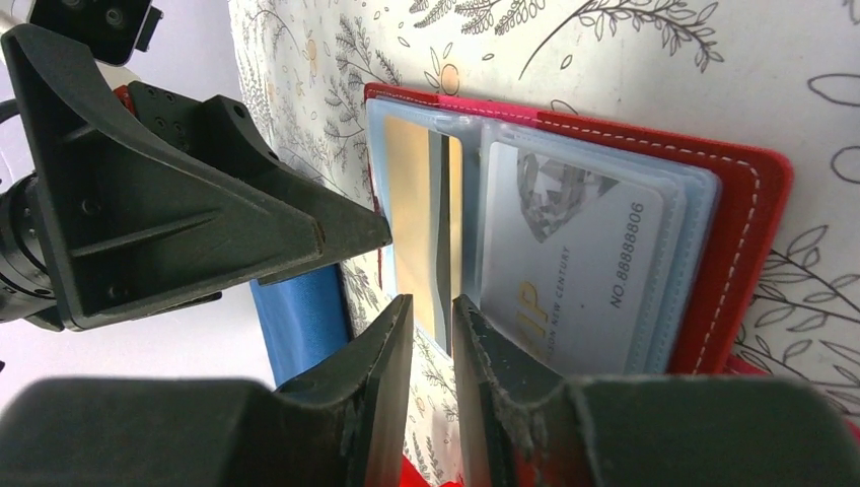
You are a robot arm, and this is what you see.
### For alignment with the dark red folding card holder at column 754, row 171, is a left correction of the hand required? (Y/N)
N.

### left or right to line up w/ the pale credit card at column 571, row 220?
From what I can see, right.

